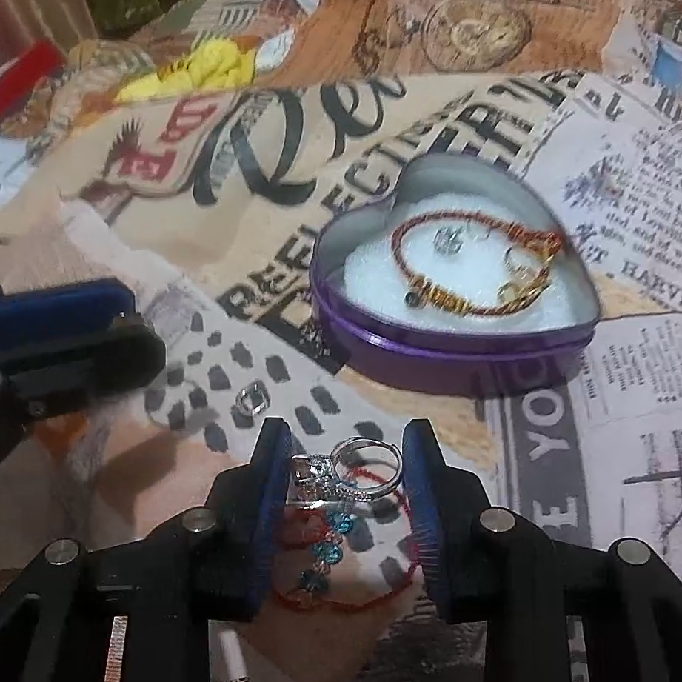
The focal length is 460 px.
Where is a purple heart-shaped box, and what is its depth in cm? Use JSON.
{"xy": [398, 355], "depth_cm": 14.5}
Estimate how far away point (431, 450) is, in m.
0.104
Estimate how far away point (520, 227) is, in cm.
17.2
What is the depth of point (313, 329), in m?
0.172
